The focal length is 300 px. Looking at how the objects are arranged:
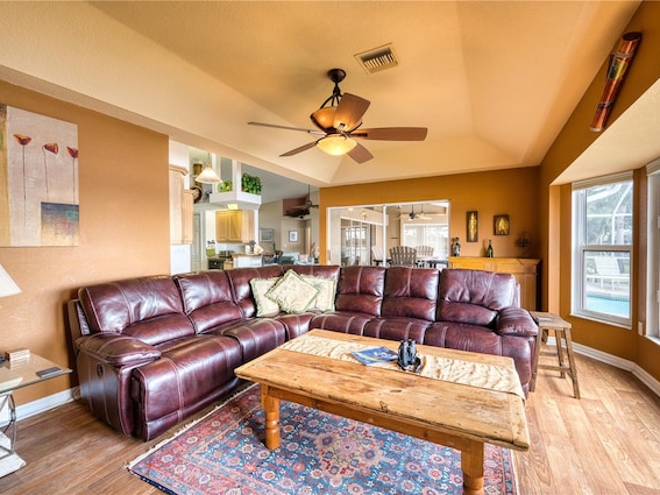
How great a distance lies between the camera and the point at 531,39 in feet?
6.27

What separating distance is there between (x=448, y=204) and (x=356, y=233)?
2.04 meters

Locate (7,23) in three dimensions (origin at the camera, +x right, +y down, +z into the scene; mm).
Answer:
(-2050, -1421, 1930)

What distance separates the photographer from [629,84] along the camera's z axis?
1.69 m

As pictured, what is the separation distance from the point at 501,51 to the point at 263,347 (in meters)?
3.03

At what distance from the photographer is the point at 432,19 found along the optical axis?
2.08 m

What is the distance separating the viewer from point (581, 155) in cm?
263

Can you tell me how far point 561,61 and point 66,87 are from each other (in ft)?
11.6

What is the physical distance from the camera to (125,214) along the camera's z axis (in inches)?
117

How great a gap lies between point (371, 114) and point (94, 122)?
113 inches

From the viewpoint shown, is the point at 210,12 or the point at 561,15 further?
the point at 210,12

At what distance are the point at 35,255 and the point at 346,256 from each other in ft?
16.4

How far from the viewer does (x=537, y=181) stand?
14.6ft

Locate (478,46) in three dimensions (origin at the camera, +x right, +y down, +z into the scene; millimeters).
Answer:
(1118, -1508, 2237)

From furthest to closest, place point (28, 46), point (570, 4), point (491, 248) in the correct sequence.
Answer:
point (491, 248), point (28, 46), point (570, 4)

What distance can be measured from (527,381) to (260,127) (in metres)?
3.93

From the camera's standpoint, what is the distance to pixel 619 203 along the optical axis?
125 inches

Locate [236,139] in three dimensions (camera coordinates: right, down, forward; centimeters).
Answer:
(-115, -134, 373)

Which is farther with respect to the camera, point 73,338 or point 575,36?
point 73,338

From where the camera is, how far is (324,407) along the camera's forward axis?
1.65 m

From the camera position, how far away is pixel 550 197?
12.6 ft

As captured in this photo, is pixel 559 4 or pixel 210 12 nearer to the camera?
pixel 559 4

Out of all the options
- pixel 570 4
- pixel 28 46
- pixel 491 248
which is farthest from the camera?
pixel 491 248
